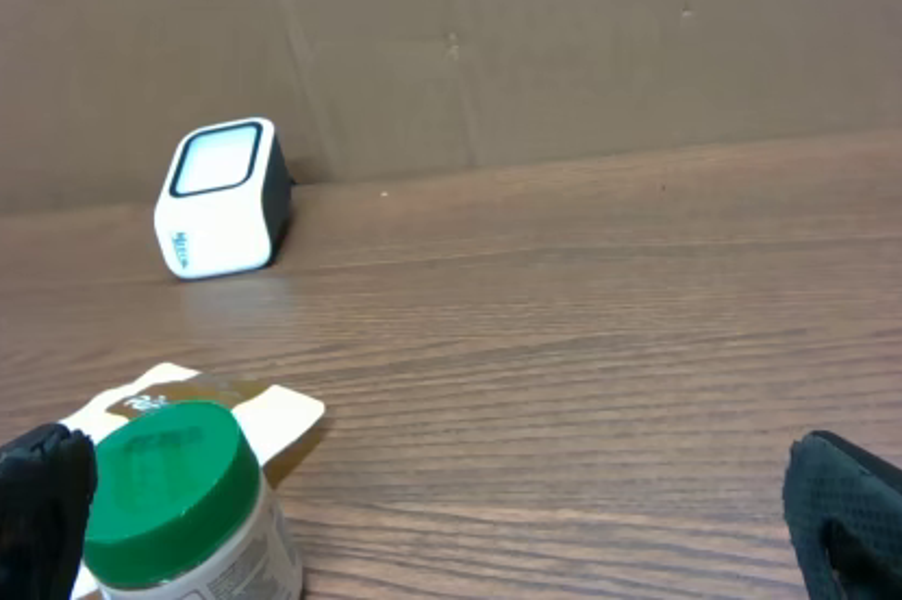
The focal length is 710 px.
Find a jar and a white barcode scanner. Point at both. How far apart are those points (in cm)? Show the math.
Jar: at (185, 527), depth ~ 23.3 cm
White barcode scanner: at (224, 196), depth ~ 55.2 cm
Gap in the image plane ~ 14.5 cm
Depth gap = 55.2 - 23.3 = 31.9 cm
Total distance = sqrt(gap in the image plane**2 + depth gap**2) = sqrt(14.5**2 + 31.9**2) = 35.0 cm
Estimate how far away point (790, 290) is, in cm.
41.0
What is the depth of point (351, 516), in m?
0.326
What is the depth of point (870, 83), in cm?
55.9
